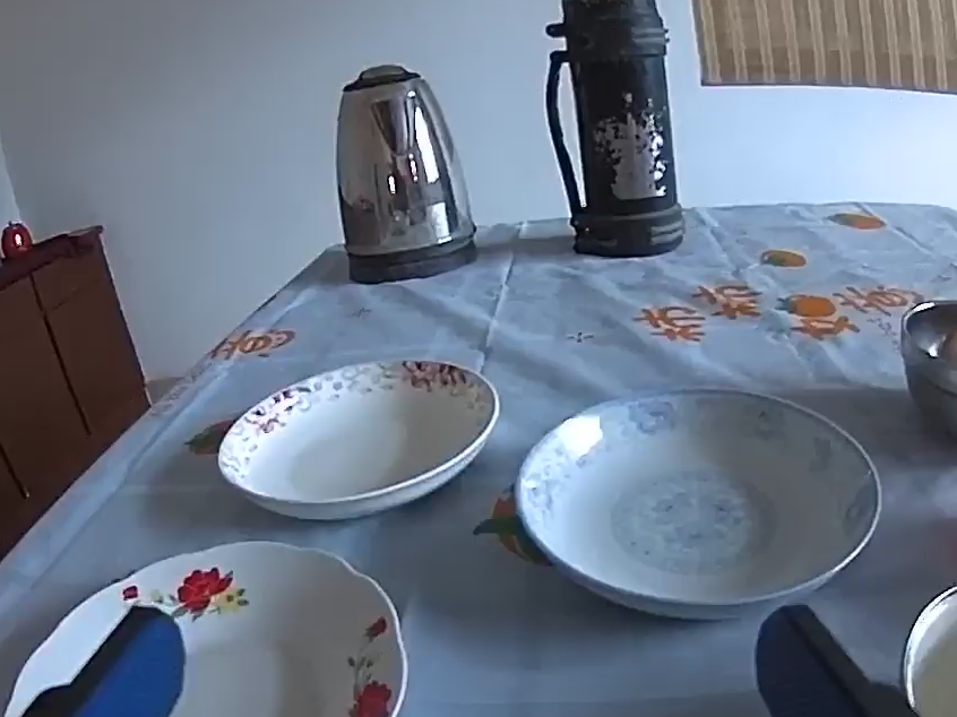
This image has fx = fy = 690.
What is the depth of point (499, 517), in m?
0.36
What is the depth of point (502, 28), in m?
1.77
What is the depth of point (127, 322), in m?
2.49
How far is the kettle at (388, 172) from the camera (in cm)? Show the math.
True size ≈ 14.2 cm
Edges: (337, 181), (457, 162)
Size in pixels = √((457 − 337)² + (181 − 162)²) = 121 px
Distance = focal length × true size ÷ size in pixels = 690 × 14.2 ÷ 121 = 81.0 cm
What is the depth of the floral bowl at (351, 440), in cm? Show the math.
True size ≈ 17.3 cm
Edges: (223, 474), (497, 405)
Size in pixels = √((497 − 223)² + (474 − 405)²) = 283 px
Distance = focal length × true size ÷ size in pixels = 690 × 17.3 ÷ 283 = 42.2 cm
